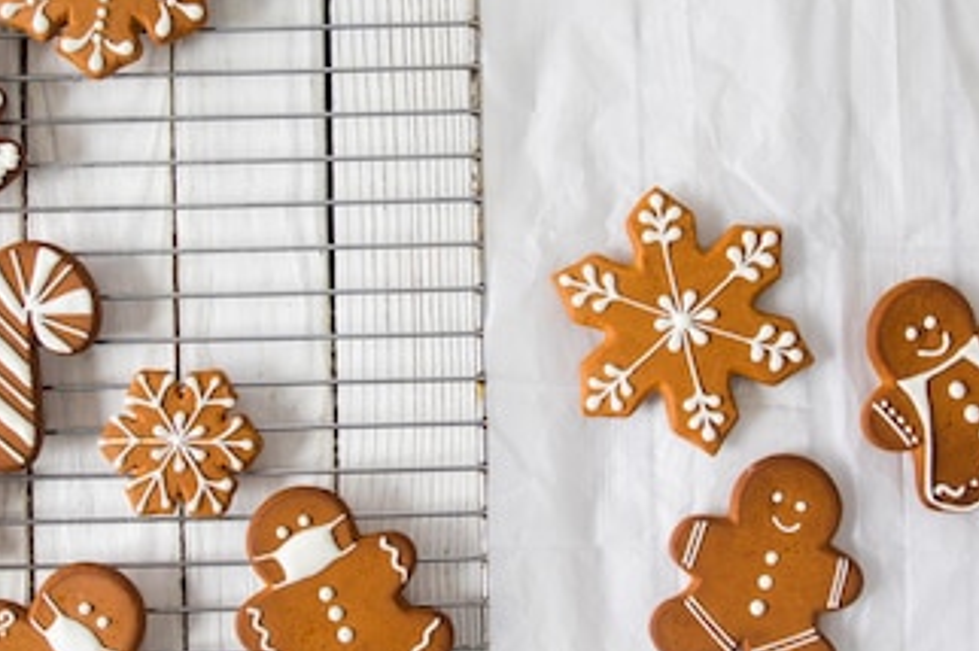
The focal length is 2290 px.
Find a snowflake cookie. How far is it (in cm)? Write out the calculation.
Pixel: (682, 320)
Edges: (627, 220), (737, 421)
Size in the image = √((737 - 627)² + (421 - 220)²) = 229 px
True size ≈ 7.3 cm
Depth = focal length × true size / size in the image = 2290 × 7.3 / 229 = 73.0 cm
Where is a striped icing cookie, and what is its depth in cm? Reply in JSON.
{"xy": [16, 339], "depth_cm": 72.7}
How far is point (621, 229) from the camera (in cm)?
74.6
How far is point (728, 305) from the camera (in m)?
0.733
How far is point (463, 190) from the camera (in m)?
0.752
